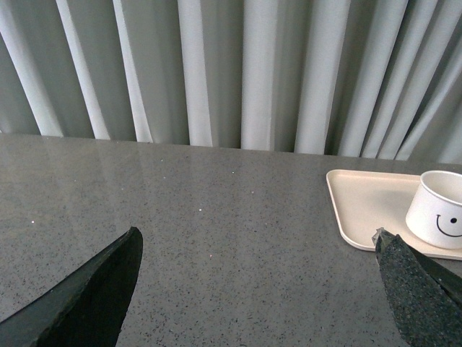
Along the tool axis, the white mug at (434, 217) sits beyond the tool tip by 24 cm.
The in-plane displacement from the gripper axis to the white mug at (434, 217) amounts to 28 cm right and 18 cm down.
